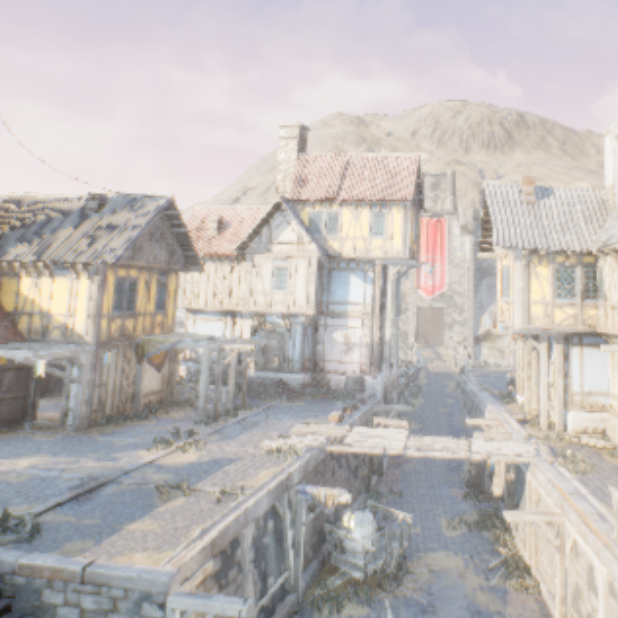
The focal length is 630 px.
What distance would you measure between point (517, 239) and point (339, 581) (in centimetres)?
1284

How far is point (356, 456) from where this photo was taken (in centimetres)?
2726

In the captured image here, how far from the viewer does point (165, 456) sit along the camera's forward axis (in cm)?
2095

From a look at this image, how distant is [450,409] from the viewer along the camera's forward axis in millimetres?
39241

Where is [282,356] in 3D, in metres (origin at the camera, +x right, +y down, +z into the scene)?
(-1.14, 2.18, 33.53)

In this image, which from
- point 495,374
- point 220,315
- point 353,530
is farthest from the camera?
point 495,374

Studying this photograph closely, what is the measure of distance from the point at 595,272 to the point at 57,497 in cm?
1871

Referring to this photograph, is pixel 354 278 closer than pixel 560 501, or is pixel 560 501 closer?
pixel 560 501

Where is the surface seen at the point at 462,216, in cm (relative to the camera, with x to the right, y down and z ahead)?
(1666, -1010, 6519)

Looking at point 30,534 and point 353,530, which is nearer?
point 30,534

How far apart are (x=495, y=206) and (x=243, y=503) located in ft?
48.6

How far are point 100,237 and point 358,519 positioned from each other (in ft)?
45.6

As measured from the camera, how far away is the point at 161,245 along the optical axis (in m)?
27.6

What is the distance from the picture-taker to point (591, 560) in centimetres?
1482

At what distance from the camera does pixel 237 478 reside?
61.3 ft

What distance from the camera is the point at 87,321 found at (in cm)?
2442

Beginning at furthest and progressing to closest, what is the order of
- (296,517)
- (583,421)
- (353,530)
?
(583,421) > (296,517) > (353,530)

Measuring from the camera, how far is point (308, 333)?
110 ft

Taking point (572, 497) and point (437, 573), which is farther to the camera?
point (437, 573)

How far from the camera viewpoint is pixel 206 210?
38.6 m

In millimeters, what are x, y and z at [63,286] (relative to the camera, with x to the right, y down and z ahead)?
(-8901, -1086, 24748)

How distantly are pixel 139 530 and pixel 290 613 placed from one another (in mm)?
5522

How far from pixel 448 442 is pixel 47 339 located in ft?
48.9
